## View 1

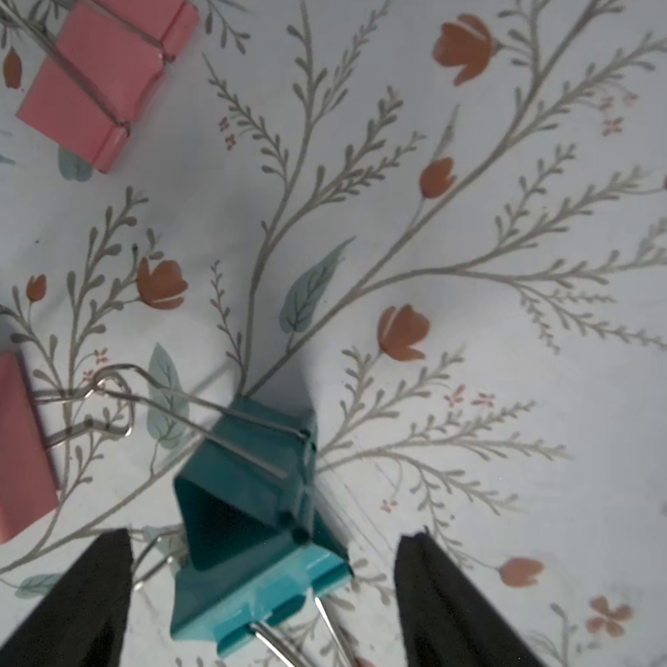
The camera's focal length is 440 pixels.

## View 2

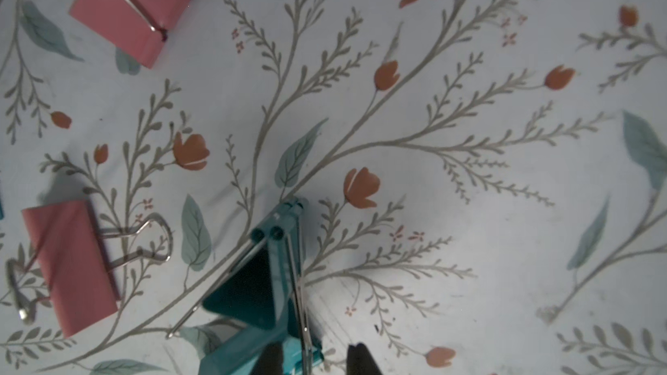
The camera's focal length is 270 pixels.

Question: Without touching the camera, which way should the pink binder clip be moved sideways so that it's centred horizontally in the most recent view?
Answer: right

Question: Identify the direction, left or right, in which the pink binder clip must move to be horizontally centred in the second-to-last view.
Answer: right

